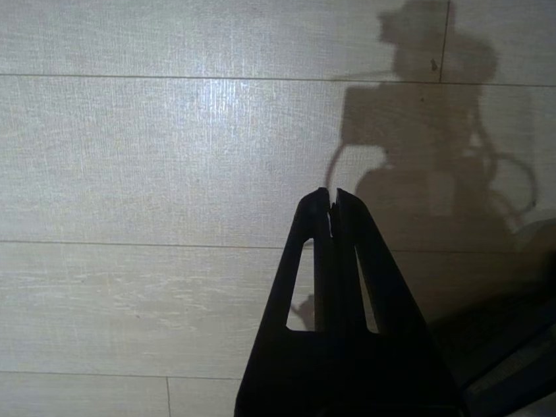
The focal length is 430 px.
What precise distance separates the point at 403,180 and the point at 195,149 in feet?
0.787

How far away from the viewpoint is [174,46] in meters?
0.461

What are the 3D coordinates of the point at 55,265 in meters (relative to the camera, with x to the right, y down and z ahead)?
(-0.280, 0.072, 0.546)

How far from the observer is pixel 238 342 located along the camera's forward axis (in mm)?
565

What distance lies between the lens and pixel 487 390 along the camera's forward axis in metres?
0.324

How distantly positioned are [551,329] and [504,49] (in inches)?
11.38

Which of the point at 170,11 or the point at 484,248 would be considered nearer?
the point at 170,11

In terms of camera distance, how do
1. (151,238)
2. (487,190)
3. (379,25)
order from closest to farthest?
1. (379,25)
2. (487,190)
3. (151,238)

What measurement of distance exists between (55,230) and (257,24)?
0.342 meters

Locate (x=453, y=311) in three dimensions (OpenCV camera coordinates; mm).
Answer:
(226, 133, 537)

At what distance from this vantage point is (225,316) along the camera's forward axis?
555 mm

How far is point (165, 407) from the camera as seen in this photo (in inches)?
23.85

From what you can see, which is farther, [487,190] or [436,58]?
[487,190]

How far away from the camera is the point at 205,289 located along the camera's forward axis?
54.4 cm

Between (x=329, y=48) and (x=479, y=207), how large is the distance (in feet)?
0.824

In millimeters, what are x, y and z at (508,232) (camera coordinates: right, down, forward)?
(277, 28, 502)

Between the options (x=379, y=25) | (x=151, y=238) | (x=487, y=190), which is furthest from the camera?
(x=151, y=238)

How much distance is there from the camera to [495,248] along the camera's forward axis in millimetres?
509

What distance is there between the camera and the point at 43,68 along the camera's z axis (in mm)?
475

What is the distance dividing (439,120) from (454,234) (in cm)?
13.8

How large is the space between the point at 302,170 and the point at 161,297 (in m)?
0.244

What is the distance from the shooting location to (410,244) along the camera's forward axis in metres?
0.513

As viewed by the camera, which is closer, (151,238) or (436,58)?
(436,58)
